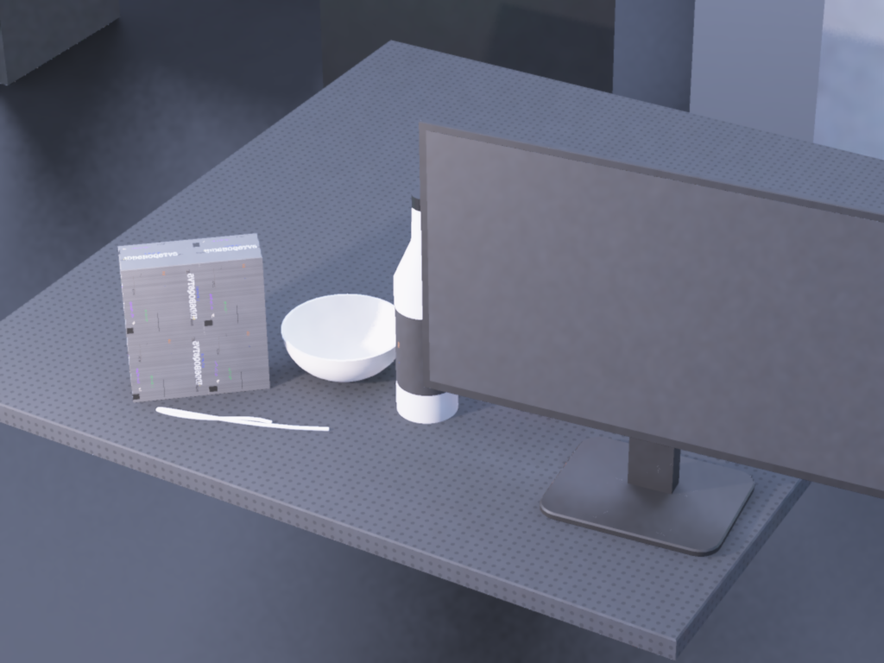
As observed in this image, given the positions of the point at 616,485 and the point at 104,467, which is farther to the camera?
the point at 104,467

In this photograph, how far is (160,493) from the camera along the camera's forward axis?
396.7 cm

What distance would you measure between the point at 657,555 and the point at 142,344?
696 millimetres

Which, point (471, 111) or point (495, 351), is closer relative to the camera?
point (495, 351)

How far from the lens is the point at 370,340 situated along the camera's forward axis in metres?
3.053

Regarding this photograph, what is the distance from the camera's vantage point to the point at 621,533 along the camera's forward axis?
2.708 metres

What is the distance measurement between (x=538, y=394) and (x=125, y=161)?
2.378 m

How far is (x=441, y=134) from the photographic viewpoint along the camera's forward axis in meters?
2.638

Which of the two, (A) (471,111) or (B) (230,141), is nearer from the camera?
(A) (471,111)

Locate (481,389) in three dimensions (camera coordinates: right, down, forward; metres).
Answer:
(0.046, 0.069, 2.796)

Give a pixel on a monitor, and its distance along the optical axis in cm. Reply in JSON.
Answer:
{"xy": [654, 326], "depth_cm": 264.6}

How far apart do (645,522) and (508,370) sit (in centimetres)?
23.7

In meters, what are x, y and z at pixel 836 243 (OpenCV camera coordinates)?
(0.414, -0.093, 2.494)

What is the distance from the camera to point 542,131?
3568 mm

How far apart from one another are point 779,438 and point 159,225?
1.069 m

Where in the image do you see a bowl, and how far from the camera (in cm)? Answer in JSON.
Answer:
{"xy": [341, 337], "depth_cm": 306.1}

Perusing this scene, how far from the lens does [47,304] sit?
3160 mm

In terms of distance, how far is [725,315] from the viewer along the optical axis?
8.525 feet

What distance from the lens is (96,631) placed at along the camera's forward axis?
12.015 ft
